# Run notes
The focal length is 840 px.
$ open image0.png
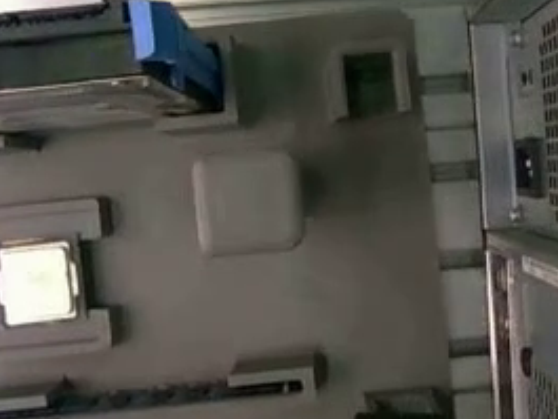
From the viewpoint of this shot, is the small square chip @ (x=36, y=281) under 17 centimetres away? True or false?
false
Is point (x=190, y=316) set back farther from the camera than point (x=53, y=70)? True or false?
true
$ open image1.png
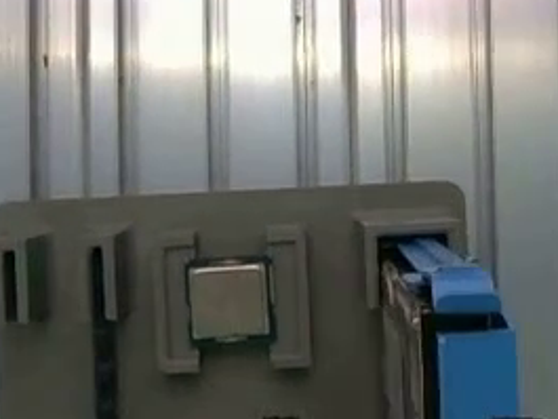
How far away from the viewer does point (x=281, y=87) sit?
37.3 centimetres
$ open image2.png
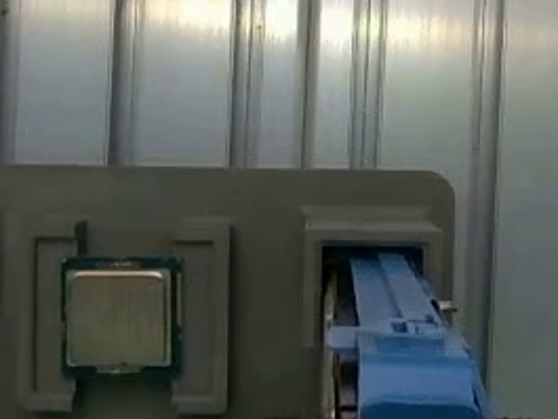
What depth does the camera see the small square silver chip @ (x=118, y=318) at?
26.2 centimetres
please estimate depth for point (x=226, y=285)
26.4 centimetres
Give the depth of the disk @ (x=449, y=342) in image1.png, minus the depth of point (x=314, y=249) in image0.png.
-15.6 centimetres
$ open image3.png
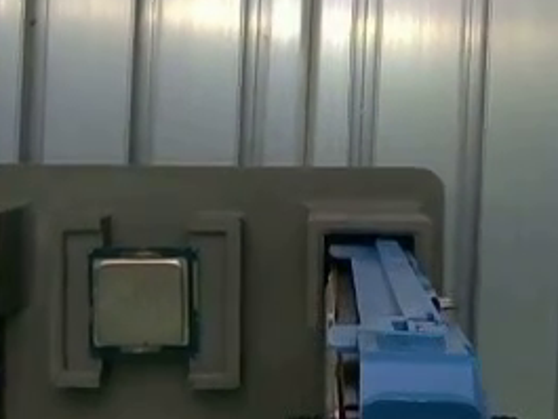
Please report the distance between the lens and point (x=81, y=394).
30.7 centimetres
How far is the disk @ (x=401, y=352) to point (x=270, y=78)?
18.2 centimetres
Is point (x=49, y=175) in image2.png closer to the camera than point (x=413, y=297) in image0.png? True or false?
true
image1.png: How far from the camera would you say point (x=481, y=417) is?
21.6 centimetres
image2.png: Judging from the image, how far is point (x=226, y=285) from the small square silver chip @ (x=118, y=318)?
3.4 centimetres
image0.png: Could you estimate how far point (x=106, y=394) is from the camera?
37.4 centimetres
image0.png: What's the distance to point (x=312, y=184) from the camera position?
37.0 centimetres
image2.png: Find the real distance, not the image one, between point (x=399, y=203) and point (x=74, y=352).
11.0 centimetres
